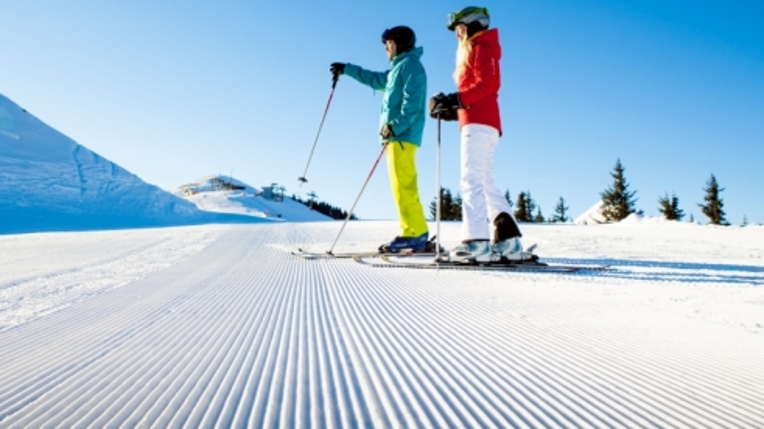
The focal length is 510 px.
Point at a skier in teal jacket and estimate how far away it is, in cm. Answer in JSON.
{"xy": [400, 128], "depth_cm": 391.3}
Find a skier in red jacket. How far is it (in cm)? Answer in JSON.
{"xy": [478, 140], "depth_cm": 331.8}
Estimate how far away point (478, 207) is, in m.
3.284
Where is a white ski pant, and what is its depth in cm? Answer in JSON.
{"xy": [480, 182], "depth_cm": 330.1}
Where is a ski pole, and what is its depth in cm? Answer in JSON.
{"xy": [438, 198], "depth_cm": 340.1}
